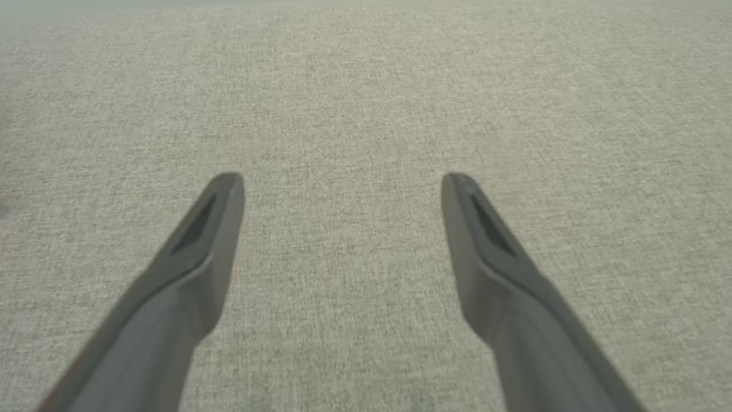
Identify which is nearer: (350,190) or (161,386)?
(161,386)

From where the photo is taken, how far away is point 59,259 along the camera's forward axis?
0.595 ft

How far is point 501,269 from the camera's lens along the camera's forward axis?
83mm

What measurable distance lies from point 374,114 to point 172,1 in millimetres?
537

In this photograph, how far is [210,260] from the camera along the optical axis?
80mm

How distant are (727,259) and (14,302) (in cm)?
26.1

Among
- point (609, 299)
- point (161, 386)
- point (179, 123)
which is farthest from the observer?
point (179, 123)

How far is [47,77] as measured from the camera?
271mm

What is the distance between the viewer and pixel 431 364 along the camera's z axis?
0.163 meters

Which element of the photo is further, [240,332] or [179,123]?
[179,123]

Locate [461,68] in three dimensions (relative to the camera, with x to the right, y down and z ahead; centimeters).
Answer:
(5.4, -7.8, 28.0)

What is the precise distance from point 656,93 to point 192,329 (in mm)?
272

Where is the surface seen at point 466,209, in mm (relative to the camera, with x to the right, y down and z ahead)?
(19, 0, 96)

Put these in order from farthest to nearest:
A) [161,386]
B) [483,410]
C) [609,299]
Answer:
1. [609,299]
2. [483,410]
3. [161,386]

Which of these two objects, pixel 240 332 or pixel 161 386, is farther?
pixel 240 332

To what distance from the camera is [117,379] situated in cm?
6.2

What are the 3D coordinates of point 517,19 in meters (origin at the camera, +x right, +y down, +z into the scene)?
(0.104, -0.128, 0.337)

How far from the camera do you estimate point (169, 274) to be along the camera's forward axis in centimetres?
7.6

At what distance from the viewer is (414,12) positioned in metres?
0.348

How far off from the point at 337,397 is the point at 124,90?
0.204 m

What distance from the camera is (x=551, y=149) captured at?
0.759 ft

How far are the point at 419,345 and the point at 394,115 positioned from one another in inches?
4.77

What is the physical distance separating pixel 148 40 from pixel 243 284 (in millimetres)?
216
